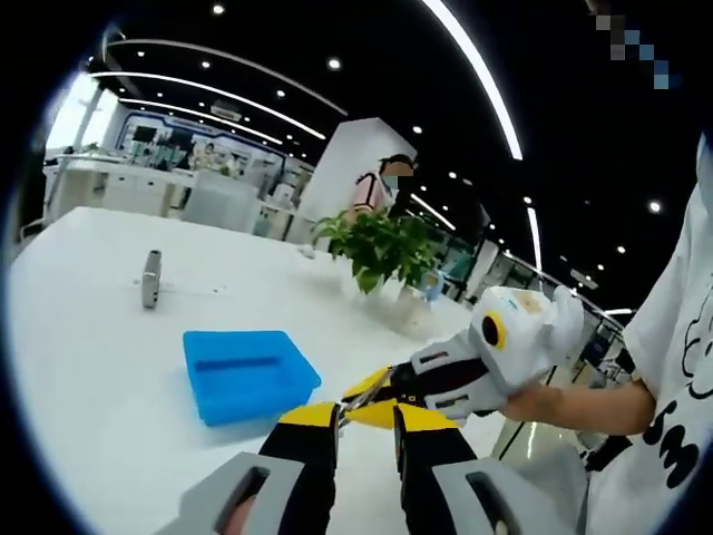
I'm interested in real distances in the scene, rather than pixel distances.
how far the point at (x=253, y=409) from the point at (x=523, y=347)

The distance is about 0.286 m.

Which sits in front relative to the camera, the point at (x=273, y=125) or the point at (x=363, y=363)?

The point at (x=363, y=363) is nearer the lens.

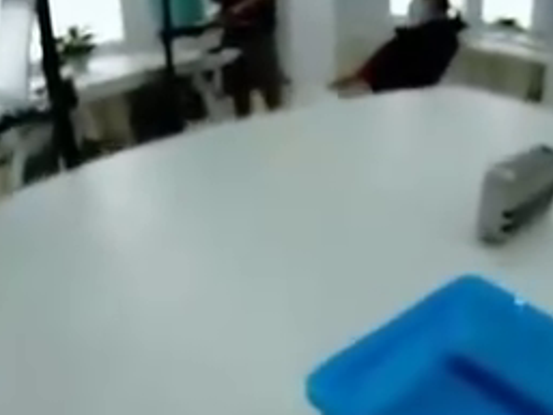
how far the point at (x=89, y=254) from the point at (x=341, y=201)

The distance is about 0.256 m.

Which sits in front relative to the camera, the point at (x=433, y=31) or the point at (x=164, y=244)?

The point at (x=164, y=244) is nearer the lens.

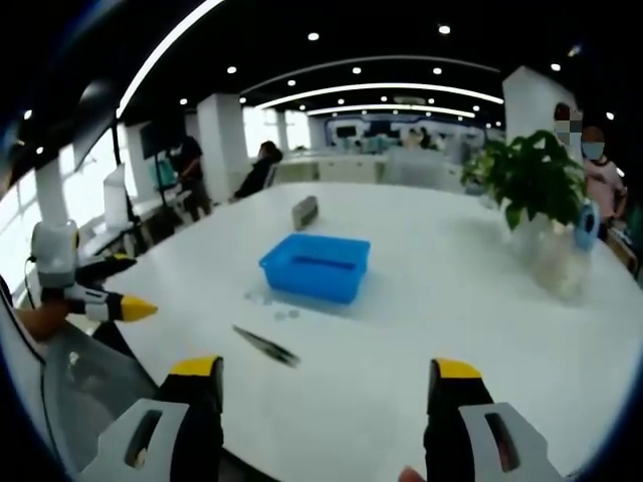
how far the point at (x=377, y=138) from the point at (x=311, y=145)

The distance is about 1.792 m.

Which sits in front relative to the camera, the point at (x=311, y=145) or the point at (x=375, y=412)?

The point at (x=375, y=412) is nearer the lens.

